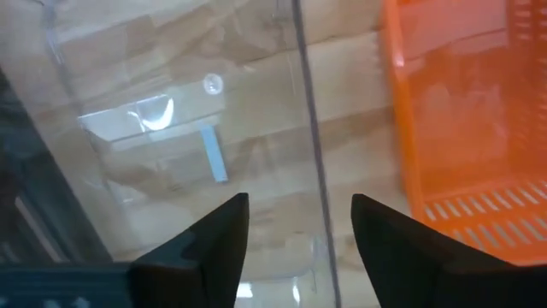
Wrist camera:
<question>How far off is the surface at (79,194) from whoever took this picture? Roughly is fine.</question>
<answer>22 cm</answer>
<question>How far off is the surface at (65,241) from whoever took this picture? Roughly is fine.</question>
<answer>24 cm</answer>
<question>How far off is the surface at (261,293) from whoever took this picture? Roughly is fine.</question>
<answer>26 cm</answer>
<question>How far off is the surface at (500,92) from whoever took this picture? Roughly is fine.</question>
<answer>17 cm</answer>
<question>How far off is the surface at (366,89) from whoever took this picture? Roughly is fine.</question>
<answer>18 cm</answer>
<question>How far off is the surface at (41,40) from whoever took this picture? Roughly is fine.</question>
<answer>17 cm</answer>
